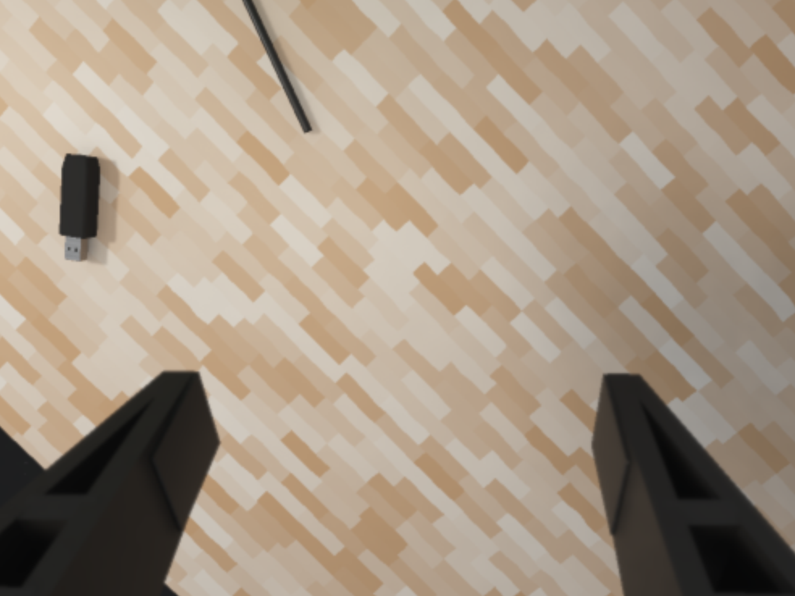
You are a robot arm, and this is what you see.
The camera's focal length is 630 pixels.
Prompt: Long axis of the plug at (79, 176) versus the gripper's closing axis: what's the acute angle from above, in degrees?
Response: 82 degrees

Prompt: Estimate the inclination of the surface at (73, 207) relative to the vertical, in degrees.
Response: 90 degrees

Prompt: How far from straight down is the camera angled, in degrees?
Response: 16 degrees

